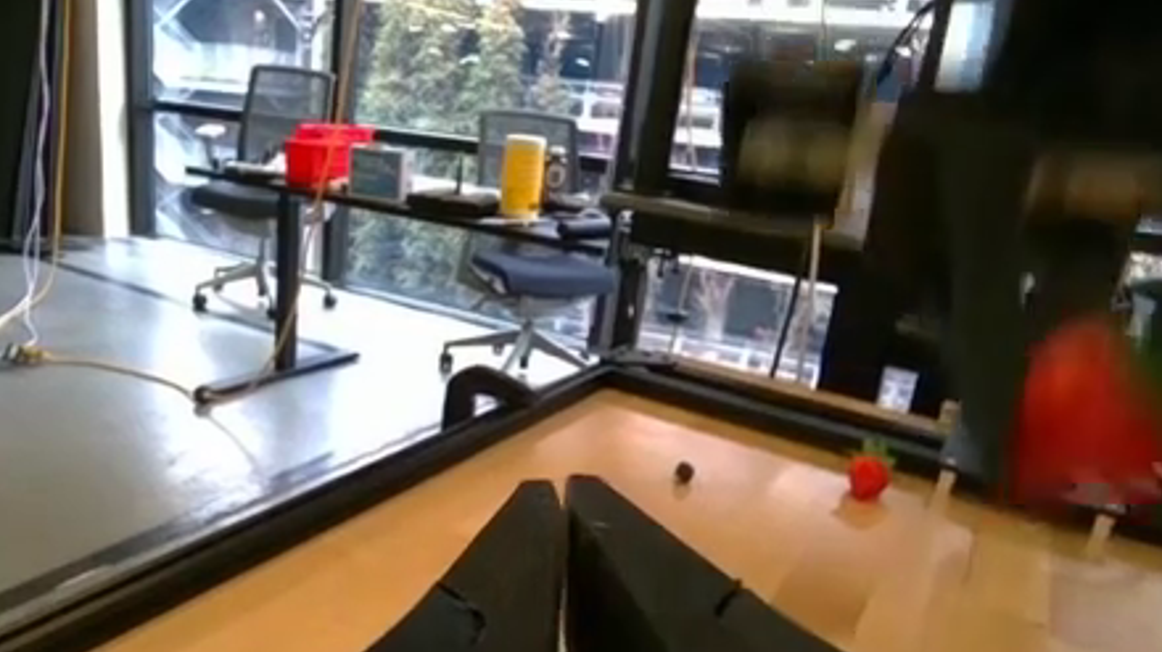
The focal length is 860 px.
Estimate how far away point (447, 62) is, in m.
3.722
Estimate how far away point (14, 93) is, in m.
3.907
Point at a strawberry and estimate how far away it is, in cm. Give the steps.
Position in the image: (1089, 415)
Edge pixels: (1091, 504), (1104, 320)
Size in pixels = sqrt((1104 - 1091)^2 + (504 - 320)^2) = 184 px
Physical size ≈ 4.2 cm
Depth = focal length * physical size / size in pixels = 860 * 4.2 / 184 = 19.6 cm
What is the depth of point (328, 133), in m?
2.597
